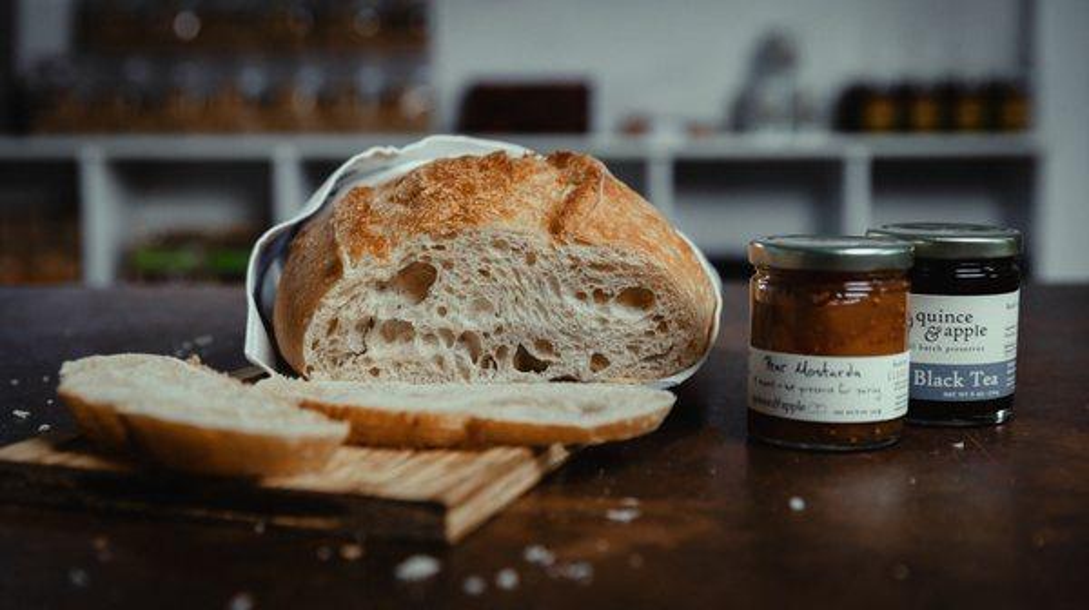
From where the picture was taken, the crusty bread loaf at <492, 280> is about 0.815 m away.
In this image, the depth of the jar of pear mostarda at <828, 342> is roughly 0.704 m.
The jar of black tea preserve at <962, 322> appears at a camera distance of 0.744 m.
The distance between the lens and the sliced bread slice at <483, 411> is 0.687 m.
